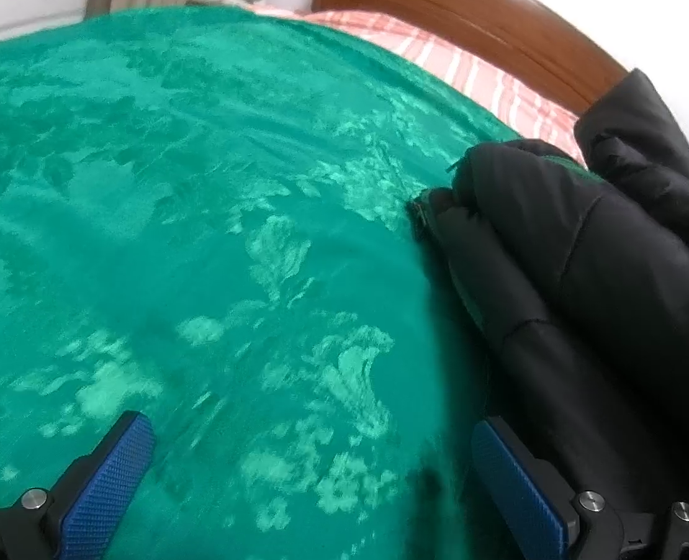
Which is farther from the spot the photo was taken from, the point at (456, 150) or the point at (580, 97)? point at (580, 97)
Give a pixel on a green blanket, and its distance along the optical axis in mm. (97, 222), 145 mm
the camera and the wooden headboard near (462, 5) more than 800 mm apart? Yes.
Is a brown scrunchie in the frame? No.
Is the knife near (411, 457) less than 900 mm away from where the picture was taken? Not visible.
